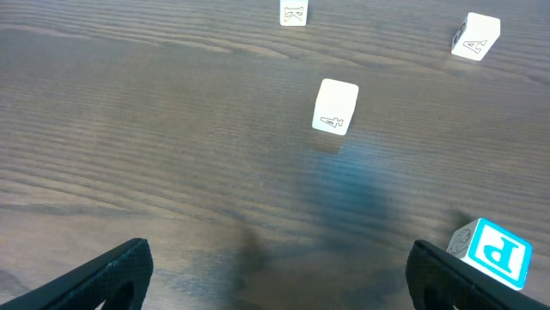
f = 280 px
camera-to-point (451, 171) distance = 21.7 cm
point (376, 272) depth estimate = 17.8 cm
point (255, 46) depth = 29.5 cm
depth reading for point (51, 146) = 22.7 cm
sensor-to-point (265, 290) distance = 17.2 cm
